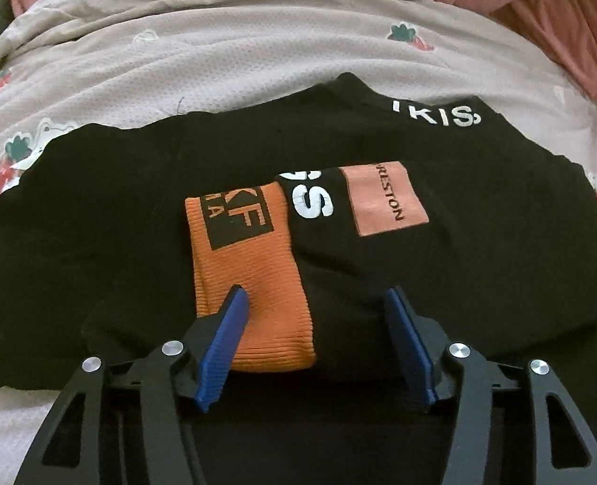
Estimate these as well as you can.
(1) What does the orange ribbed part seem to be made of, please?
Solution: Ribbed knit fabric.
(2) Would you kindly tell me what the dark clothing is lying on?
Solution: A pale patterned cloth.
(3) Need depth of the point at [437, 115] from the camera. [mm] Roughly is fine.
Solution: 193mm
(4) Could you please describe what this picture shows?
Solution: A gripper with two blue-padded fingers is held over a folded black garment with an orange ribbed part and printed lettering, lying on a pale patterned cloth.
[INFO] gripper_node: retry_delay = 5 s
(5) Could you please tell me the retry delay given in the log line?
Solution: The retry delay is 5 s.
